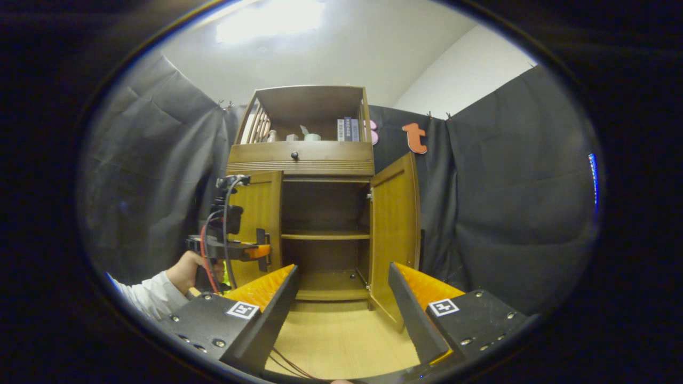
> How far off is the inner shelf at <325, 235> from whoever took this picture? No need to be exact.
approx. 0.60m
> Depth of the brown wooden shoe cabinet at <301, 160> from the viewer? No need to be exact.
approx. 0.58m
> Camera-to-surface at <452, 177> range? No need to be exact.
approx. 1.12m
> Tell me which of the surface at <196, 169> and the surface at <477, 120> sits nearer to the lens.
the surface at <196, 169>
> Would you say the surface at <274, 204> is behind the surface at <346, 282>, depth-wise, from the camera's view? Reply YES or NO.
NO
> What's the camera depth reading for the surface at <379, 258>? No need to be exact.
approx. 0.52m
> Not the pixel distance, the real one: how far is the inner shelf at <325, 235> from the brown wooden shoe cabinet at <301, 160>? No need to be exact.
approx. 0.32m
